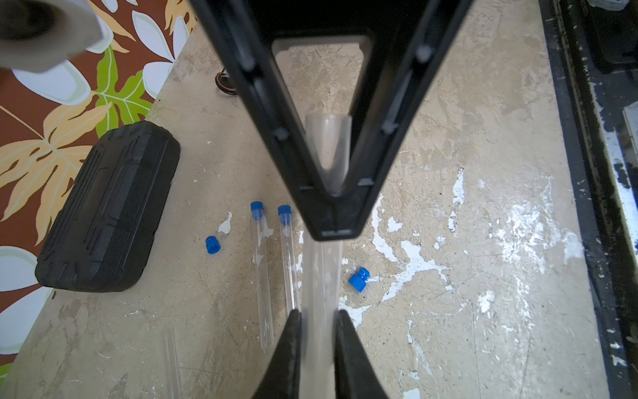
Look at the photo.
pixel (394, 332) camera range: 20.9 cm
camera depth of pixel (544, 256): 19.6 cm
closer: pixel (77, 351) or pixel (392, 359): pixel (392, 359)
